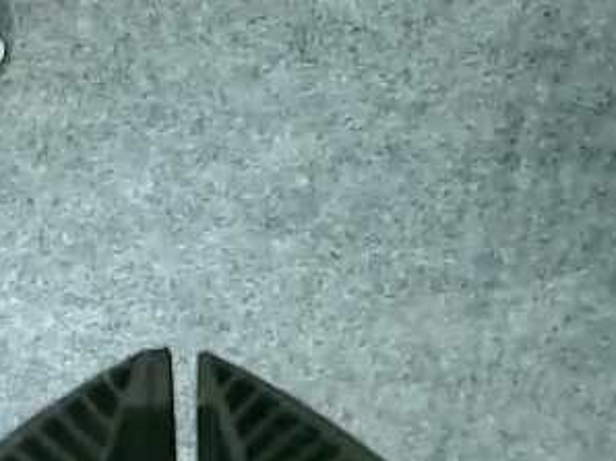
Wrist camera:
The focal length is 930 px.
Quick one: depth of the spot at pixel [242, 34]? About 287 mm
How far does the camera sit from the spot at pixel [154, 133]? About 292 mm
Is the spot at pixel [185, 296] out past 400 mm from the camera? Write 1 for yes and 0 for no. 0
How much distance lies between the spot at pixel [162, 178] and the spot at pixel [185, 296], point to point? About 38 mm
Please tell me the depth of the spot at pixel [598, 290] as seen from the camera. About 265 mm
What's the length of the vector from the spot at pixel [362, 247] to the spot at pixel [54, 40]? About 121 mm
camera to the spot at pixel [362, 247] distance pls About 278 mm
